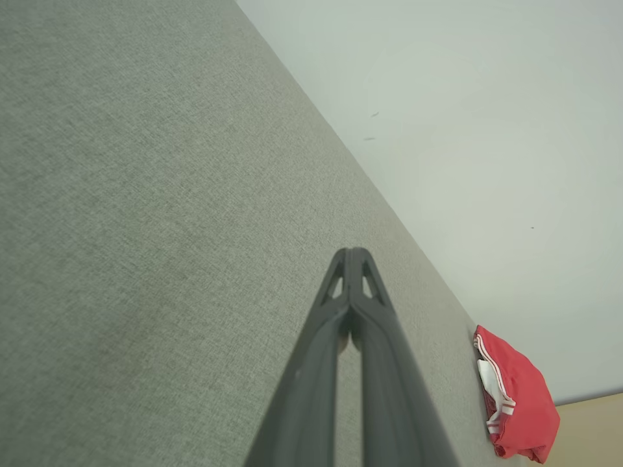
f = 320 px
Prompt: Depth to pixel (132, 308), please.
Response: Its depth is about 16.7cm.

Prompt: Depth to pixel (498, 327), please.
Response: Its depth is about 85.0cm.

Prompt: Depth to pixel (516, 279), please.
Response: Its depth is about 73.2cm.

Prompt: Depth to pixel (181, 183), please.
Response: Its depth is about 21.0cm.

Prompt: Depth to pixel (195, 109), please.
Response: Its depth is about 24.3cm.

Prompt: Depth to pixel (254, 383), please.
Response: Its depth is about 19.8cm.

